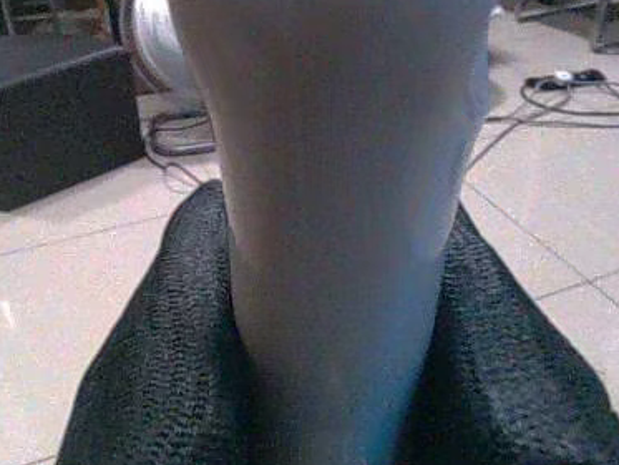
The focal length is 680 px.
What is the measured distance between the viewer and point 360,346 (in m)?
0.061

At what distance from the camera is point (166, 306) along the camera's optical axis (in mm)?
65

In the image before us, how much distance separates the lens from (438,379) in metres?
0.067

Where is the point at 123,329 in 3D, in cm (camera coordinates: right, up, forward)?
(-1.9, -1.0, 6.8)

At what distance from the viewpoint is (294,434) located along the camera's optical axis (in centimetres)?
6.8

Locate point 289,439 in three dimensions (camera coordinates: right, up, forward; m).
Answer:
(-0.002, -0.020, 0.068)

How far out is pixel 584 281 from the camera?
1213mm

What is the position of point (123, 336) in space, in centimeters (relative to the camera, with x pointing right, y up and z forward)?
(-1.8, -1.0, 6.6)

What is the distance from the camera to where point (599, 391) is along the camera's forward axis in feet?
0.215

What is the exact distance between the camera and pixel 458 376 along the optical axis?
0.212 feet

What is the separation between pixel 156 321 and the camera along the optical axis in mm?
63

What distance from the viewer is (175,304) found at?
65 mm
